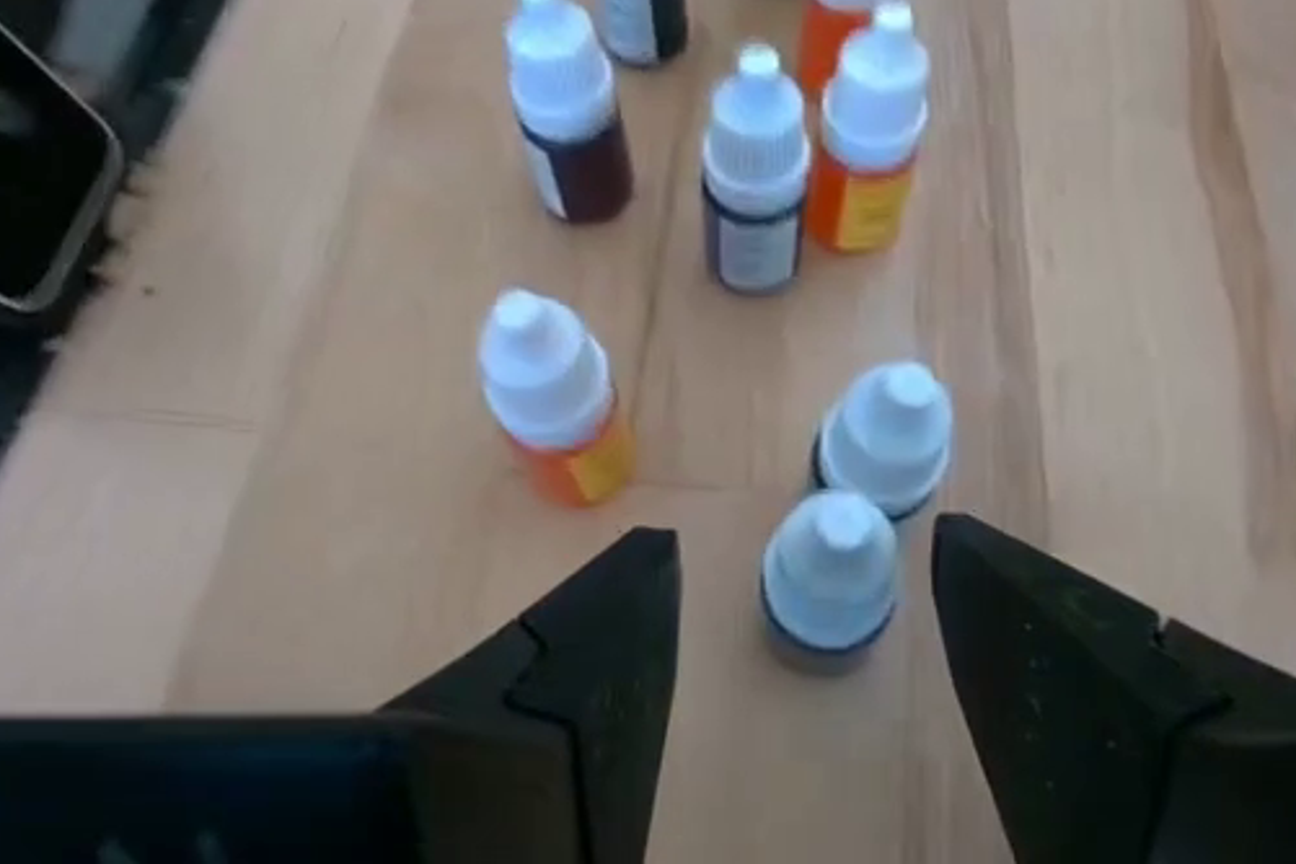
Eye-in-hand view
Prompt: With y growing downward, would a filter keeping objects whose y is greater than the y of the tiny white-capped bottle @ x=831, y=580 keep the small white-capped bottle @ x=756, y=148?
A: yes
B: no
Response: B

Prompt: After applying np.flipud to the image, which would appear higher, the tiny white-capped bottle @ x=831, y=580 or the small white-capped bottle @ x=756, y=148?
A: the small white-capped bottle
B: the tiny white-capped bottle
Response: B

